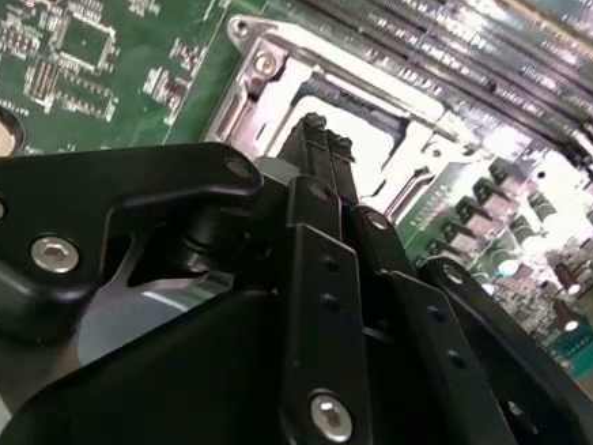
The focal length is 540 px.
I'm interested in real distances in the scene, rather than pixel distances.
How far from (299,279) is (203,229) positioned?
0.095 ft

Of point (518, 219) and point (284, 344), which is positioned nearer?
point (284, 344)

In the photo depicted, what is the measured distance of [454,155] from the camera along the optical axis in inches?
7.95

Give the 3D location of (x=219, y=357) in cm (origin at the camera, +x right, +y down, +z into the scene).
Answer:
(-1.0, 1.8, 7.4)

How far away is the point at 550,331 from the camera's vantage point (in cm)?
25.8

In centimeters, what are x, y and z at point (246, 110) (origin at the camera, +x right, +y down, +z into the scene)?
(-1.7, -3.9, 18.7)

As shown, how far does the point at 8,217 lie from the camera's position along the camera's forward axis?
0.071m

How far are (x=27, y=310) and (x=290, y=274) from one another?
0.125 feet

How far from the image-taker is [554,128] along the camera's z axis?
0.195m

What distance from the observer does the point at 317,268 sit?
8.9 cm

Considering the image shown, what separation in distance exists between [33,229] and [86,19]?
0.418 feet

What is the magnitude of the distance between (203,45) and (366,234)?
0.100 m

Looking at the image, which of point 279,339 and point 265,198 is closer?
point 279,339

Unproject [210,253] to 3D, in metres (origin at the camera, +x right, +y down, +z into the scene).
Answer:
(-0.017, 0.006, 0.107)

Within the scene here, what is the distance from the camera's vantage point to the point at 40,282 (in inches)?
2.60

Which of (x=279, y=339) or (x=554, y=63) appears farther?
(x=554, y=63)

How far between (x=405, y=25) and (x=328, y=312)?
12.4cm

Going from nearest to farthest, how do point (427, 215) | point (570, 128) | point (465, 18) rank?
point (465, 18) → point (570, 128) → point (427, 215)

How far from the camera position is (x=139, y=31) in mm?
176

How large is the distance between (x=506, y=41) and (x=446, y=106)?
2.8cm

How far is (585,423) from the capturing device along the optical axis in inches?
3.55

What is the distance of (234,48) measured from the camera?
180mm

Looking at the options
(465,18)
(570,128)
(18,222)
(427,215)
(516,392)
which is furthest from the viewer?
(427,215)
